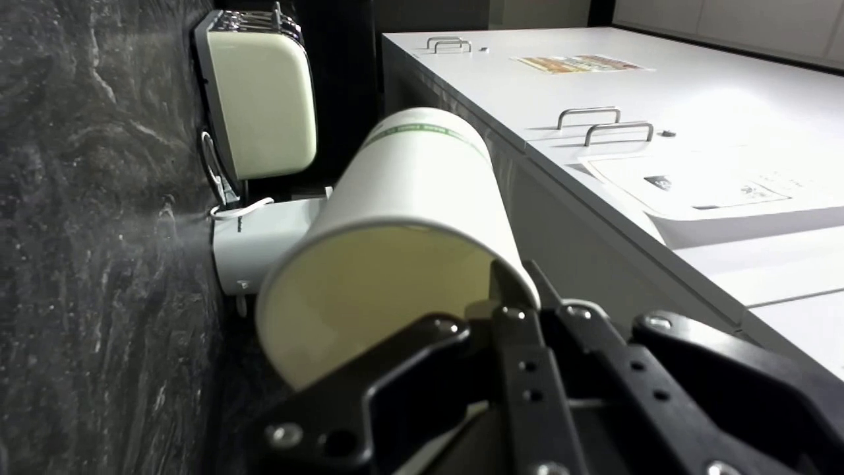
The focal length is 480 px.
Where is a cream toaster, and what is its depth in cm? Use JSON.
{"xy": [264, 105], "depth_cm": 83.7}
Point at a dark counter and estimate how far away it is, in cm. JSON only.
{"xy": [99, 264], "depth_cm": 35.3}
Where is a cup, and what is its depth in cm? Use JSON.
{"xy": [422, 184], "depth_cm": 15.0}
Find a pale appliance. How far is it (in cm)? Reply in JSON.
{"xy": [257, 251], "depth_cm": 74.3}
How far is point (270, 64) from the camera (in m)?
0.80
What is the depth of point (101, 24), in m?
0.41
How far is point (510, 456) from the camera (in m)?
0.07
